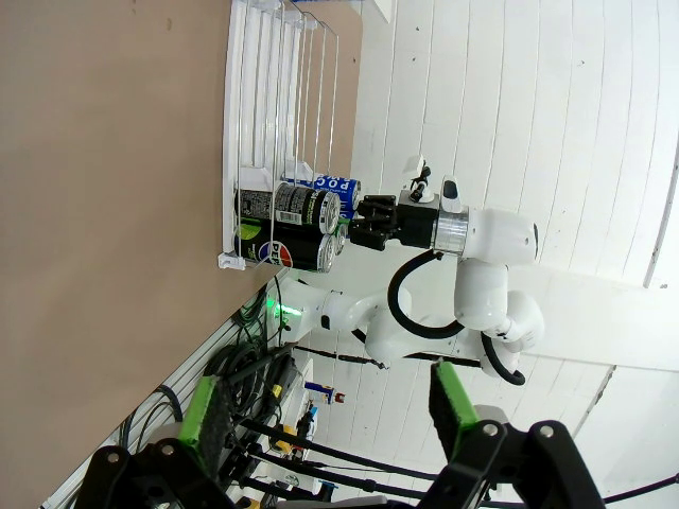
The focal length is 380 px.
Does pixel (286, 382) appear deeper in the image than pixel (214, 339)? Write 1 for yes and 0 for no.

1

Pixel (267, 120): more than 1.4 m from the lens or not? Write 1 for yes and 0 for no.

0

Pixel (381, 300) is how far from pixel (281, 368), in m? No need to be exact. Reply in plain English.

Close to 0.4 m.

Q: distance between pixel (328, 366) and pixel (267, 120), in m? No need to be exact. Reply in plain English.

It's about 2.2 m.

